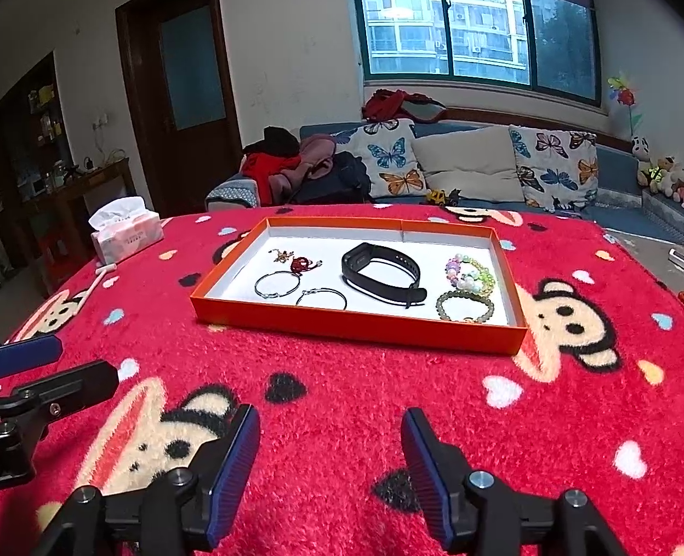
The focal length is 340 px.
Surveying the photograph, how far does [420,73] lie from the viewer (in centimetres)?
229.6

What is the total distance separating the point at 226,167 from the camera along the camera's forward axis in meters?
2.364

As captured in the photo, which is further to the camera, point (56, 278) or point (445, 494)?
point (56, 278)

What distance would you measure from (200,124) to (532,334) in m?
2.638

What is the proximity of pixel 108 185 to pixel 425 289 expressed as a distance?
2.958 m

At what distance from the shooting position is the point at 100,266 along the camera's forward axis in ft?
1.597

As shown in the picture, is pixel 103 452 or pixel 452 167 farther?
pixel 452 167

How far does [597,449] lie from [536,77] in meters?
3.004

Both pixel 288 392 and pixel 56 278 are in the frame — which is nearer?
pixel 288 392

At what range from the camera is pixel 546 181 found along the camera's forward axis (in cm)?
155.1

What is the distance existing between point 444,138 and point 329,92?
2.514ft

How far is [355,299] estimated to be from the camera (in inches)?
12.79

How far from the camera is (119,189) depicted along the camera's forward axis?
7.554 ft

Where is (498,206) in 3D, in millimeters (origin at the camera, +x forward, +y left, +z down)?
(1561, -790, -381)

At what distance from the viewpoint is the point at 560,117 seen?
6.751ft

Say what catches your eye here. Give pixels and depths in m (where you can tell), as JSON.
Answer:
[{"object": "orange tray", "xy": [355, 324], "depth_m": 0.267}, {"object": "black wristband", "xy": [382, 272]}]

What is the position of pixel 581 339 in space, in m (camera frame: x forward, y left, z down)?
(0.247, -0.220, 0.048)

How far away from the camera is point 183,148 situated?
232.5 centimetres
